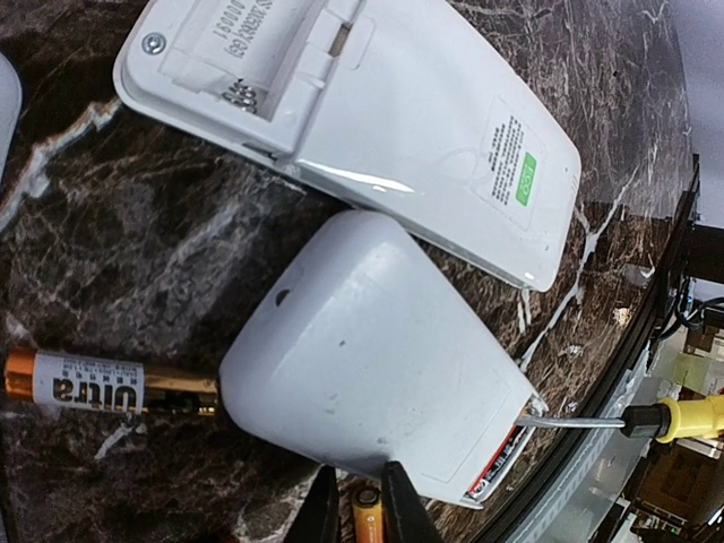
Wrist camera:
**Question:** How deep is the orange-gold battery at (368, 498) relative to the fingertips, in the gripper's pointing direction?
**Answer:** 0.7 cm.

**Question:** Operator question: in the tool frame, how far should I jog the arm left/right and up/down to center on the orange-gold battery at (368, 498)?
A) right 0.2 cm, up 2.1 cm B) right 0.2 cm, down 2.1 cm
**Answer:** B

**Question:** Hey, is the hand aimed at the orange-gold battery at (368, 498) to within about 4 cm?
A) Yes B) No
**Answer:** A

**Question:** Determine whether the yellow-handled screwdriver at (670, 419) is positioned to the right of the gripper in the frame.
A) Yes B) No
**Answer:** A

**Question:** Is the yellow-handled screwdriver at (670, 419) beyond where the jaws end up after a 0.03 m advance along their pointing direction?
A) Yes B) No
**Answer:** B

